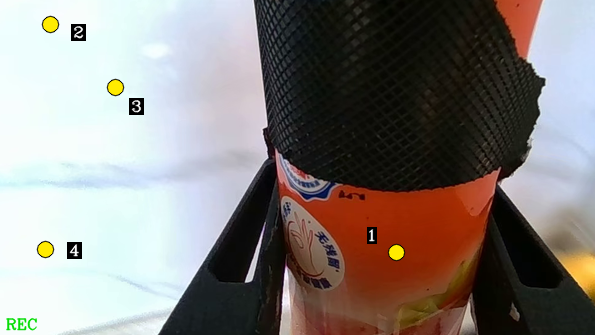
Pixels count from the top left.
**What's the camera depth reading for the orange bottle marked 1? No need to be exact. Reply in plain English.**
Close to 8 cm.

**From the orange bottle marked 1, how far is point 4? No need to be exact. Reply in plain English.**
45 cm

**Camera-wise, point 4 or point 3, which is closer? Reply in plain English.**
point 3

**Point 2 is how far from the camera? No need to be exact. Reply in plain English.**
Point 2 sits about 30 cm away.

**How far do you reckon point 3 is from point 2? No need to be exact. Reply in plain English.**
Approximately 6 cm.

